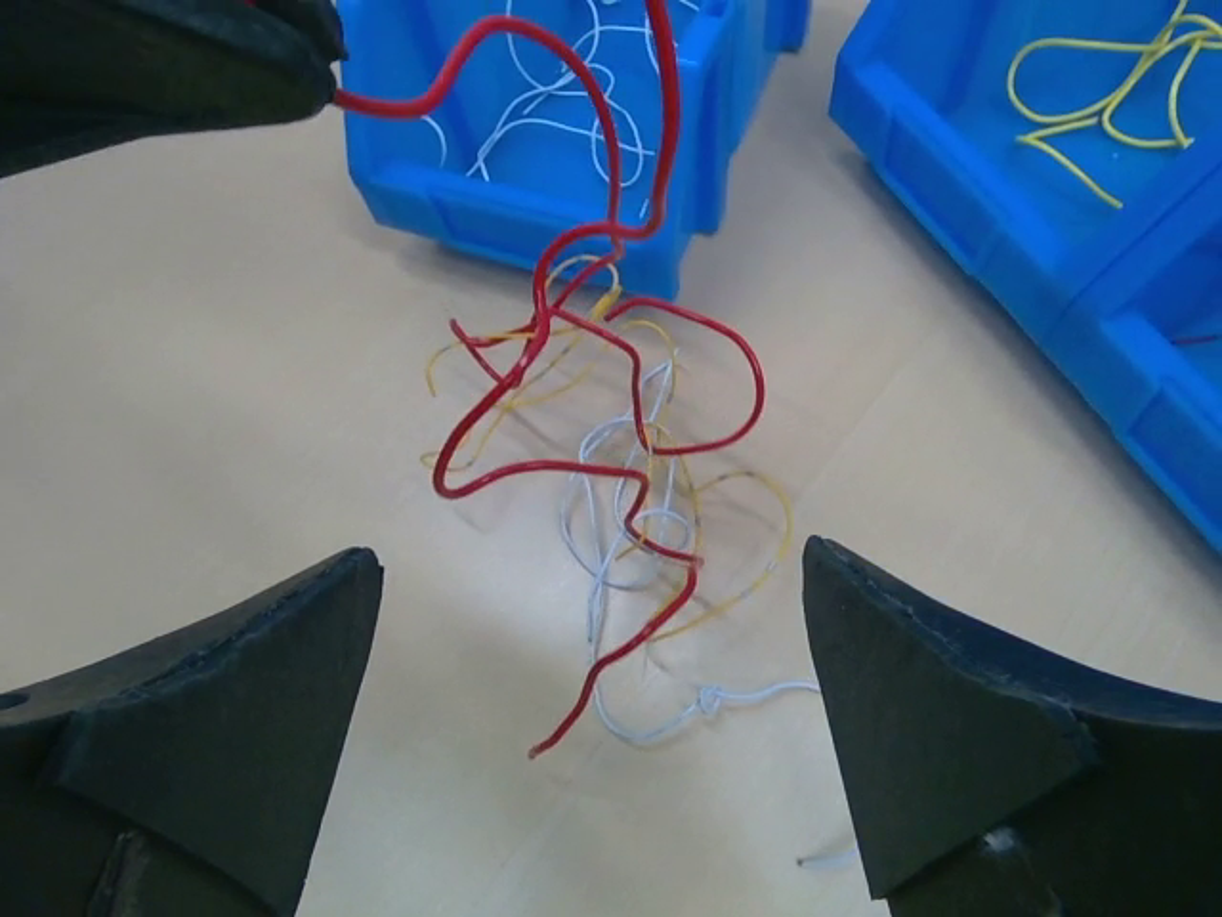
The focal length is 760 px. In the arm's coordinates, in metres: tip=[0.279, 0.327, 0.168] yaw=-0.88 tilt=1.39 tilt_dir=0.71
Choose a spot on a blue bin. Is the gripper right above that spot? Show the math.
Blue bin: at (506, 195)
Spot straight below the gripper: (645, 709)
Gap right in the image ~ -0.046 m
Gap up in the image ~ 0.192 m
Image right, in the arm's axes = (cos(yaw), sin(yaw)) = (cos(-0.88), sin(-0.88)) = (0.637, -0.771)
Image up, in the arm's axes = (-sin(yaw), cos(yaw)) = (0.771, 0.637)
Move = gap right * image right + gap up * image up = -0.046 * (0.637, -0.771) + 0.192 * (0.771, 0.637) = (0.119, 0.158) m
Goal = tip + move = (0.279, 0.327) + (0.119, 0.158) = (0.398, 0.485) m
Distance to move = sqrt(0.119**2 + 0.158**2) = 0.198 m
Lined up (within 0.02 m)? 0.198 >= 0.02, so no
